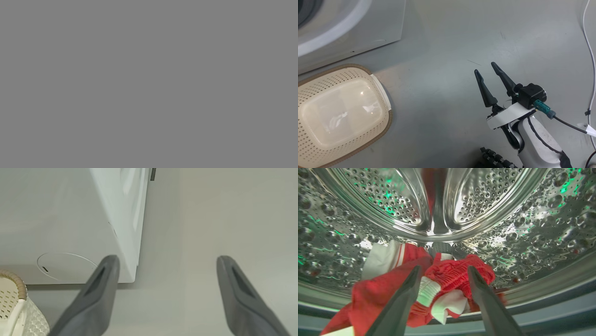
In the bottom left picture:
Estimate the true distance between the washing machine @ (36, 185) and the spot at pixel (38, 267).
Approx. 190 millimeters

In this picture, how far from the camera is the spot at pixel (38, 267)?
Approx. 434 millimeters

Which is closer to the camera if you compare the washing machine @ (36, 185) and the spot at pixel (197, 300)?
The washing machine @ (36, 185)

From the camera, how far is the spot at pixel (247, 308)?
Approx. 80 millimeters

